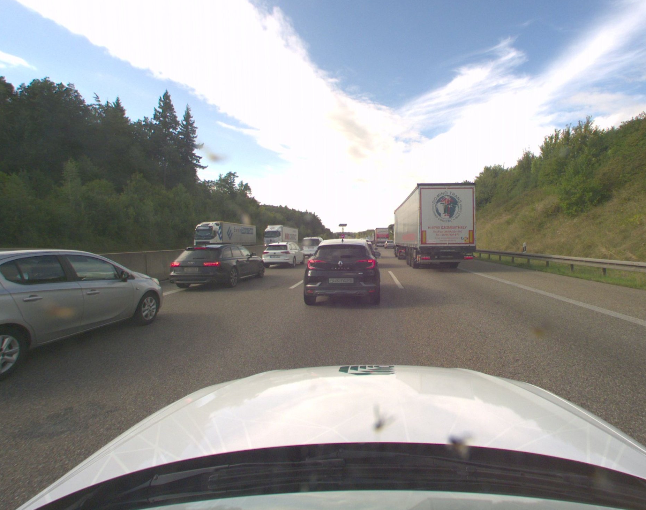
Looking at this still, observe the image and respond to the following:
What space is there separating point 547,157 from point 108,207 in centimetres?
5824

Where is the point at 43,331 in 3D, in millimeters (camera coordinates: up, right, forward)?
(-951, -3537, 4880)

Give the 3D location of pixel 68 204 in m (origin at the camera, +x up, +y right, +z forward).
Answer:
(5.40, -26.53, 39.15)

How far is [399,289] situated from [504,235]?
27.7 m

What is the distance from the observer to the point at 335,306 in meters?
7.84

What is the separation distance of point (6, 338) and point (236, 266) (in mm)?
6986

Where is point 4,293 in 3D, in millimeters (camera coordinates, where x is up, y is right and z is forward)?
(-421, -3598, 4376)

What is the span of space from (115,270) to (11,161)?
7491cm

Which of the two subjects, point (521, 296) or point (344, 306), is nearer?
point (344, 306)

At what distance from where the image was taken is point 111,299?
5.82 meters

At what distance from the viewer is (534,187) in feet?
141

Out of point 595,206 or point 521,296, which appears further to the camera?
point 595,206

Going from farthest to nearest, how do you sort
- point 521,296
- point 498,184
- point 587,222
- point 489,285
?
point 498,184 → point 587,222 → point 489,285 → point 521,296

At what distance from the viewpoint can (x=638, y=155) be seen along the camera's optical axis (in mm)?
23219

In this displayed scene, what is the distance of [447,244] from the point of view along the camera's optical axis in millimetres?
14362

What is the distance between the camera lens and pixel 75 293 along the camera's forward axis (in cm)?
538

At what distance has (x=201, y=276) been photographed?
10.8 metres

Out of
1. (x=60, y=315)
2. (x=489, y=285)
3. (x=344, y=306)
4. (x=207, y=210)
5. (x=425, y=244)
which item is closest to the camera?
(x=60, y=315)

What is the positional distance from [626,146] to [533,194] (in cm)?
1256

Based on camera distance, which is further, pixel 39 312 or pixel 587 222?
pixel 587 222

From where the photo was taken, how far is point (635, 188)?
780 inches

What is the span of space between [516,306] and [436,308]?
71.6 inches

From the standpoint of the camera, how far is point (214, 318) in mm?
7023
